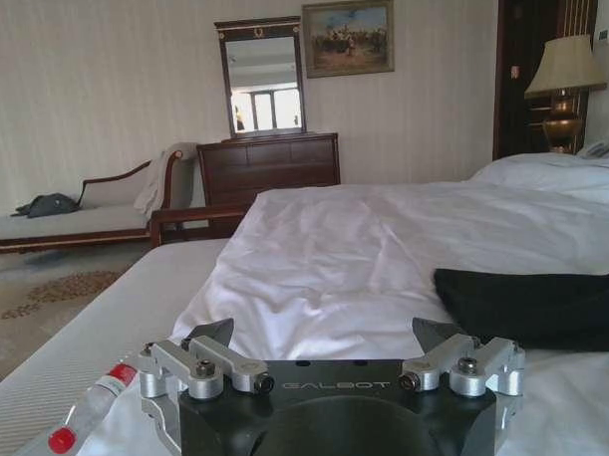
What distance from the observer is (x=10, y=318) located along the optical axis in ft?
7.415

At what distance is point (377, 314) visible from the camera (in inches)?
21.25

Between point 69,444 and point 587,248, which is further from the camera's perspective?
point 587,248

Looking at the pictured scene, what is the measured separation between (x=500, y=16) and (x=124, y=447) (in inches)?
166.38

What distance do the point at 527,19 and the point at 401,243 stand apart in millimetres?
3624

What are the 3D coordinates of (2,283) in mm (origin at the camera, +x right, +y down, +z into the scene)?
(-2232, 409, 2870)

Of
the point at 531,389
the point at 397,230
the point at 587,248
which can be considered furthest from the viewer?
the point at 397,230

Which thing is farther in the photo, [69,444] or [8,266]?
[8,266]

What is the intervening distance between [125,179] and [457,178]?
3158 mm

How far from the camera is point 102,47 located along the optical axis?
136.82 inches

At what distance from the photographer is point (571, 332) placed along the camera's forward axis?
0.454m

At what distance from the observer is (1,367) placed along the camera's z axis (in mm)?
1736

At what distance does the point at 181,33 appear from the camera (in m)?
3.486

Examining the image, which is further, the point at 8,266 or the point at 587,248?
the point at 8,266

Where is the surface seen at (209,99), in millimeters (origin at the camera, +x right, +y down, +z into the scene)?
(-865, -1178, 3613)

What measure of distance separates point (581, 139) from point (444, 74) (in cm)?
144.5

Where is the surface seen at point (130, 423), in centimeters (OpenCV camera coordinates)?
(-16.4, 18.4, 36.3)

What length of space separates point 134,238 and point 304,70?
6.870 feet

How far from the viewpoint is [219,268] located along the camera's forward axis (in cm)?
85.5

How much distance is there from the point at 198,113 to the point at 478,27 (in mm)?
2670

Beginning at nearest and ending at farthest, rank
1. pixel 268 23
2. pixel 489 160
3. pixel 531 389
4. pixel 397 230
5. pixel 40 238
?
pixel 531 389 < pixel 397 230 < pixel 40 238 < pixel 268 23 < pixel 489 160

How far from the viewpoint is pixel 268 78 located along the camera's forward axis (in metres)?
3.564

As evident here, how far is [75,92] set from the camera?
11.611 ft
